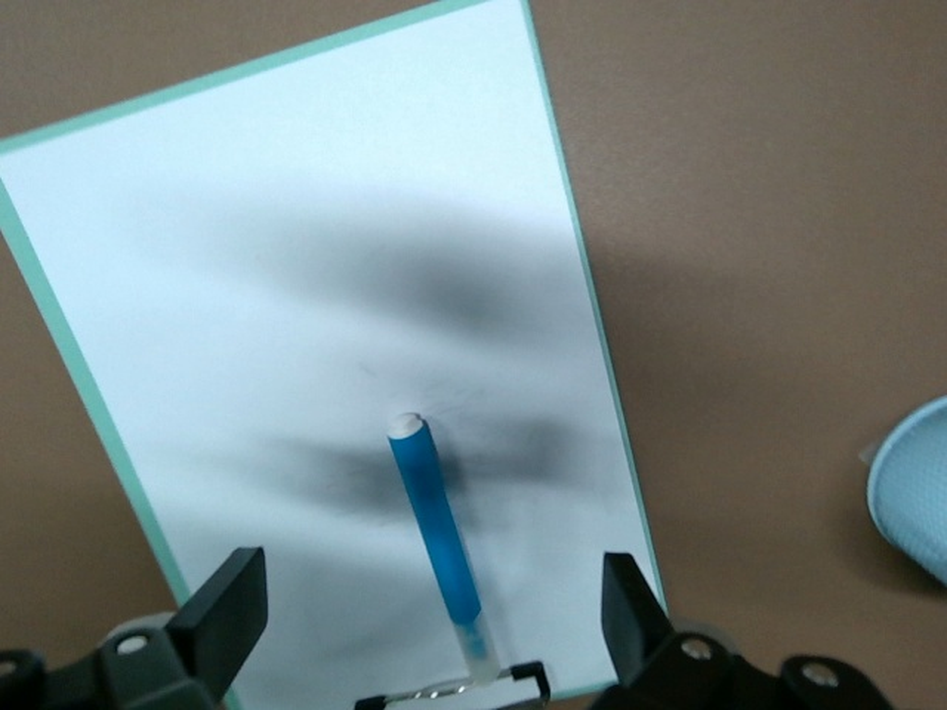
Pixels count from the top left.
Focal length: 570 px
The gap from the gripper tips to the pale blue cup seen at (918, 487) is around 7.6 in.
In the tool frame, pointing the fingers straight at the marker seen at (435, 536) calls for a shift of 0.2 in left and 1.0 in down.
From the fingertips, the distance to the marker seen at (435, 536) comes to 3.3 in.
